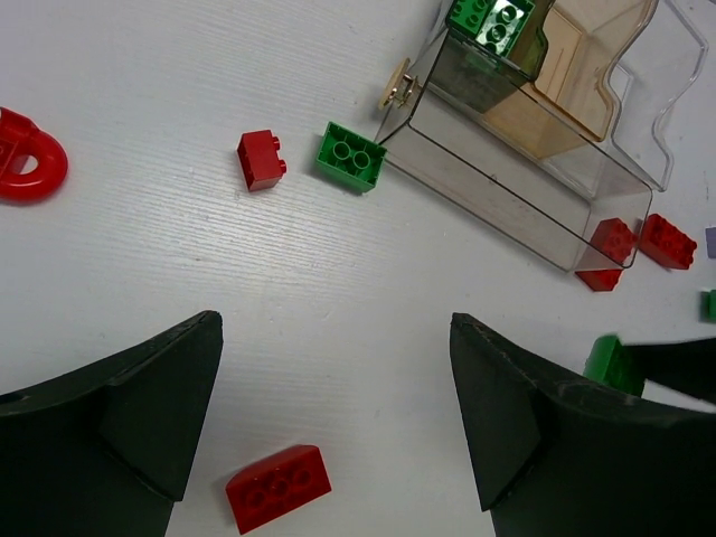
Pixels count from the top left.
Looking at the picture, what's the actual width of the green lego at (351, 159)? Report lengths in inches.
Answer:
1.8 in
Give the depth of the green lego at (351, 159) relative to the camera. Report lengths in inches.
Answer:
12.5 in
